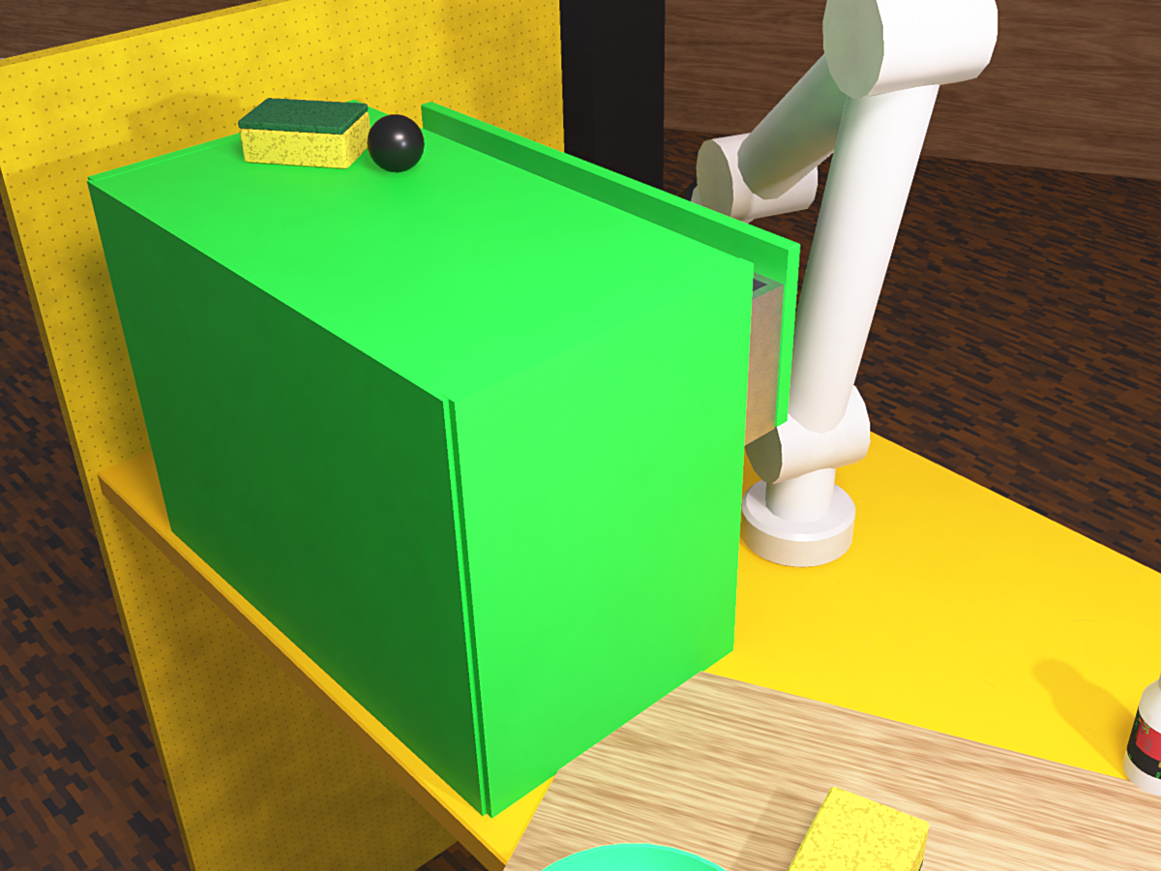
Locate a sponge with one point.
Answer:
(305, 133)

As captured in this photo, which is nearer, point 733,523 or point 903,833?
point 903,833

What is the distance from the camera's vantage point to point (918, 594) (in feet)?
3.570

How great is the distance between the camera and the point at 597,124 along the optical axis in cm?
319.1

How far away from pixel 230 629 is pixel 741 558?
2.052 feet

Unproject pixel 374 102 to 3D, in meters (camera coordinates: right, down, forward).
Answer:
(-0.203, -0.330, 1.311)

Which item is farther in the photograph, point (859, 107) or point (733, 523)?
point (733, 523)

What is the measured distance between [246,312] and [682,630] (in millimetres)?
384

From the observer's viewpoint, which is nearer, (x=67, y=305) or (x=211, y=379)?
(x=211, y=379)

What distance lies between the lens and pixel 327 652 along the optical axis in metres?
1.008

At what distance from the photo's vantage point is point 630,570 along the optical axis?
898mm

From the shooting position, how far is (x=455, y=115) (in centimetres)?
114.4

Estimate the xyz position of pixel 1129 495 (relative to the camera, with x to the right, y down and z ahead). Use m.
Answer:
(1.062, 0.117, 2.565)

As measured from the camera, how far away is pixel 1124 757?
3.028ft

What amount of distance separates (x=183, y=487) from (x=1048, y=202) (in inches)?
125.26

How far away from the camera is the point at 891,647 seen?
1.036 metres

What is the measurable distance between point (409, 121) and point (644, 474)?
0.330 metres

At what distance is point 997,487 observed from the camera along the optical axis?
8.530 feet
